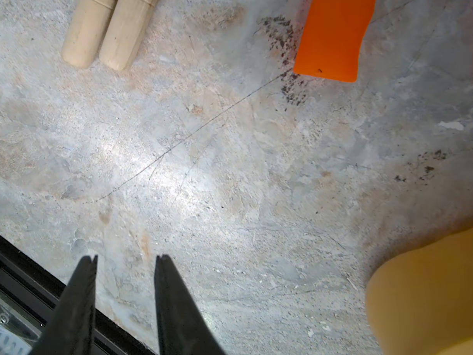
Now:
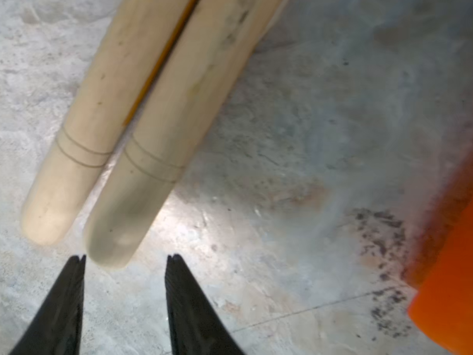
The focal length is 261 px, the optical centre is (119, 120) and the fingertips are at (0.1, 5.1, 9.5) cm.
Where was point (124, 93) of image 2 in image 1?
out of view
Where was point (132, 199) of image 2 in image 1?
[127, 15]
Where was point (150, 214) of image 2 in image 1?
[138, 26]
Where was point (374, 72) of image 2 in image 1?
out of view
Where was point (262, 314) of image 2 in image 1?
[217, 109]
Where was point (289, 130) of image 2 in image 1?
out of view
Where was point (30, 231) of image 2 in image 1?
[67, 56]
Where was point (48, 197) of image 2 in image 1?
[78, 27]
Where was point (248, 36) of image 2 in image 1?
out of view
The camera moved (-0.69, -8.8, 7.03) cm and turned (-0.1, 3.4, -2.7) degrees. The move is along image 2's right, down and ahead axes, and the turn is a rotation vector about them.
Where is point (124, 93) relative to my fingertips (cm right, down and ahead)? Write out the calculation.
Same point in image 1: out of view, so can't triangulate
Depth ≈ 9.0 cm
Right of the camera = (x - centre x) × depth / focal length = (124 - 119) × 9.0 / 261 = 0.2 cm
Down from the camera = (y - centre y) × depth / focal length = (93 - 120) × 9.0 / 261 = -0.9 cm
From the fingertips = (right, down, depth) - fingertips = (0.2, -0.9, 9.0) - (0.1, 5.1, 9.5) = (0.1, -6.0, -0.5) cm
Between the fingers? no
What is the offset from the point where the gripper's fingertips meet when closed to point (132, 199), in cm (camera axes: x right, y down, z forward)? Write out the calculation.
Same point in image 1: (127, 15)
Lens distortion: small, but non-square pixels can throw off triangulation
Depth ≈ 9.4 cm
Right of the camera ≈ 0.5 cm
Down from the camera ≈ 2.7 cm
From the fingertips = (right, down, depth) - fingertips = (0.5, 2.7, 9.4) - (0.1, 5.1, 9.5) = (0.4, -2.4, -0.1) cm
Between the fingers? no
